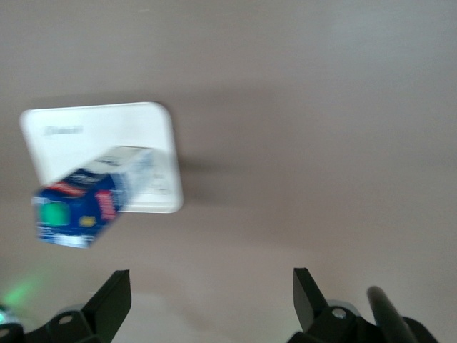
Prompt: What's the range from the camera to the dark blue milk carton located at (78, 205)? No need to be exact. Reply in plain English.
Response: 336 mm.

Prompt: What is the longest dimension of the dark blue milk carton located at (78, 205)? No need to be exact. Reply in plain English.
Response: close to 218 mm

Prompt: For a two-finger grasp, how wide is the dark blue milk carton located at (78, 205)? No need to be exact. Reply in plain English.
Response: Just about 93 mm.

